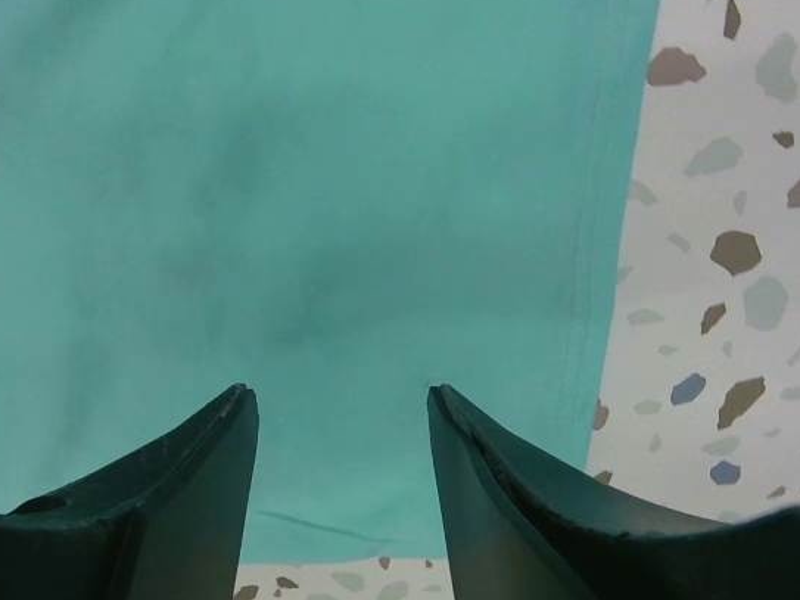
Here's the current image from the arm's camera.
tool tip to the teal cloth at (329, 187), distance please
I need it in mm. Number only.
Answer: 78
